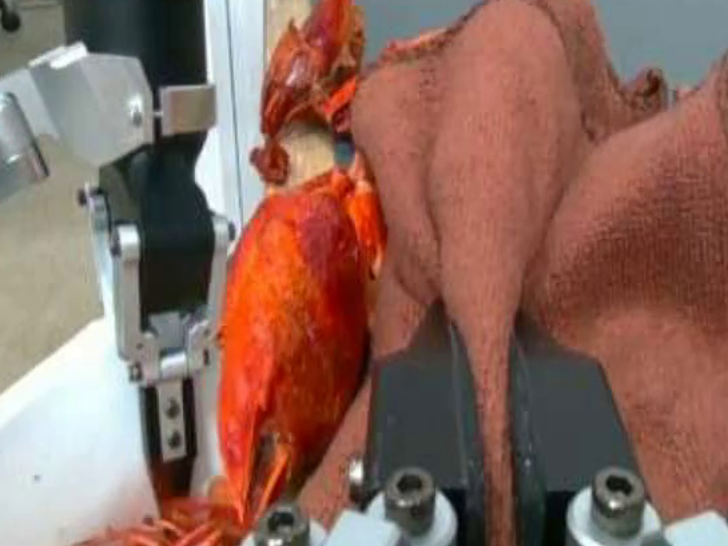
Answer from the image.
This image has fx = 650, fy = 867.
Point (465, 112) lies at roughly 6.0 inches from the camera.
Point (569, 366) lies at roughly 4.3 inches from the camera.
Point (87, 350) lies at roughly 10.7 inches from the camera.
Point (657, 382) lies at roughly 5.5 inches from the camera.
